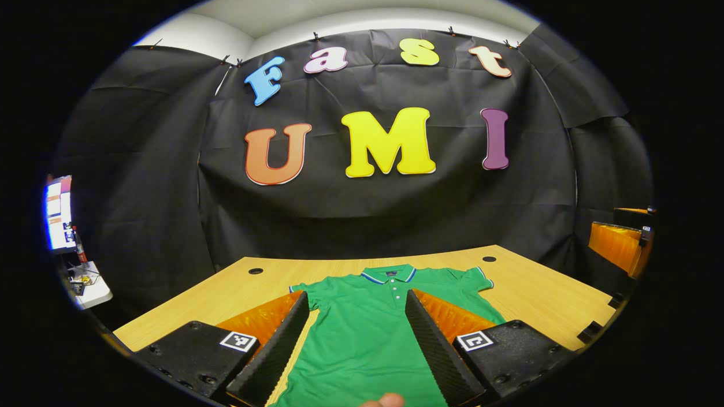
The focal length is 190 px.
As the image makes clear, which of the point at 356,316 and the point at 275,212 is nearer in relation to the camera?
the point at 356,316

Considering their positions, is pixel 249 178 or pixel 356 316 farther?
pixel 249 178

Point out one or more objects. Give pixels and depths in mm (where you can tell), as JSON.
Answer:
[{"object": "green shirt", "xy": [363, 335], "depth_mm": 249}, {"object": "bench", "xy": [531, 289]}]

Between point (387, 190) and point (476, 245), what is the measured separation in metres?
0.48

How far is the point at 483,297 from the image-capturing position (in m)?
0.30

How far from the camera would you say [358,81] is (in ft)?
2.02

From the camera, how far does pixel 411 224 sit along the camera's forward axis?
66.6 centimetres

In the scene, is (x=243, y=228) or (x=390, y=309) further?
(x=243, y=228)

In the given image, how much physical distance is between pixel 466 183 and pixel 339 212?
0.50 metres

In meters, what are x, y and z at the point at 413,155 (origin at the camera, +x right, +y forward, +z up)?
(0.187, 0.634, 0.201)

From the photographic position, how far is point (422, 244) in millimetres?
669

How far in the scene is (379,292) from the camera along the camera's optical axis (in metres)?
0.39

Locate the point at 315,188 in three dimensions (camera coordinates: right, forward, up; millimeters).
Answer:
(-170, 656, 62)

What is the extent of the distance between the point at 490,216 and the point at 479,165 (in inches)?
9.83

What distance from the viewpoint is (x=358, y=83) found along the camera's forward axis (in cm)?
61.9

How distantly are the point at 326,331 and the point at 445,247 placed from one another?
573 mm

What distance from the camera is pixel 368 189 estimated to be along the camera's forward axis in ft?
2.15

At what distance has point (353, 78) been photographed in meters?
0.62
